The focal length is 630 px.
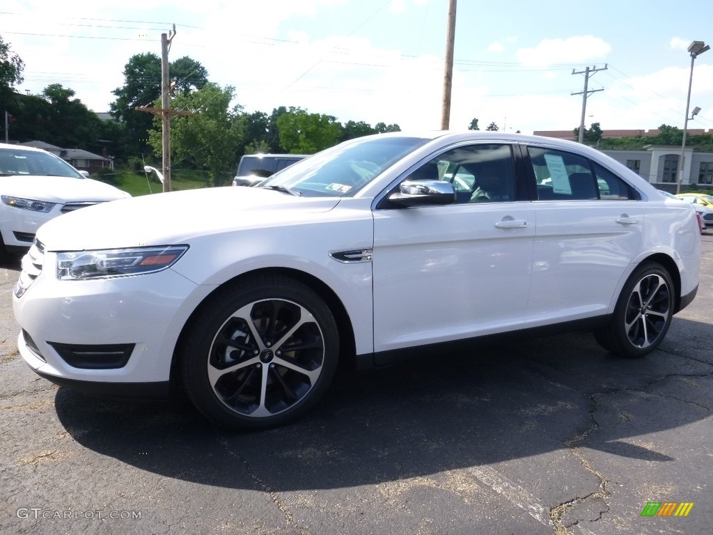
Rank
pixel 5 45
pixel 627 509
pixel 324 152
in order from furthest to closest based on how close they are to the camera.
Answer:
pixel 5 45 → pixel 324 152 → pixel 627 509

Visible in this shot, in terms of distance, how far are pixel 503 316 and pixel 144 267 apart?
219 cm

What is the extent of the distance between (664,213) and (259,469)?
363cm

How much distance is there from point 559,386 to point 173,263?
265 cm

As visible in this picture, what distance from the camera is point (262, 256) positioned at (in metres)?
3.02

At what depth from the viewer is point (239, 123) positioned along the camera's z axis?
246 feet

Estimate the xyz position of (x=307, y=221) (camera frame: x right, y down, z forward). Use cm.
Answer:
(-25, -23, 324)

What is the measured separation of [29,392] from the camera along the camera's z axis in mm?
3631

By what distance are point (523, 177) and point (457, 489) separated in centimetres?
216

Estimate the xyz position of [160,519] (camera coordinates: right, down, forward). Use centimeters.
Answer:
(-75, 97, 241)

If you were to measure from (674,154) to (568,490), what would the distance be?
76185mm

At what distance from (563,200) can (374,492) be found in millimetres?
2492

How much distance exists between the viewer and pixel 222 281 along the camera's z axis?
2.94 metres

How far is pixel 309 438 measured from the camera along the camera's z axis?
3166 millimetres

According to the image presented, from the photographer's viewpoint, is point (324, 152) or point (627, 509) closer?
point (627, 509)

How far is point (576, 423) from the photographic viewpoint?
353cm

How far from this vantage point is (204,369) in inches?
116

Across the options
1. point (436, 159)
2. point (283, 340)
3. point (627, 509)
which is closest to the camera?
point (627, 509)

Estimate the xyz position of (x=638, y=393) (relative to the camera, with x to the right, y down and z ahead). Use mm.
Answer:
(1830, 819, 4074)

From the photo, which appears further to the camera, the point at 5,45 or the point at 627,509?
the point at 5,45

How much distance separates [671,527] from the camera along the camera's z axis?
254 centimetres

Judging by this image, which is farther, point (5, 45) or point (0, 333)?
point (5, 45)

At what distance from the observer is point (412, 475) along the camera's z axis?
2.84 meters
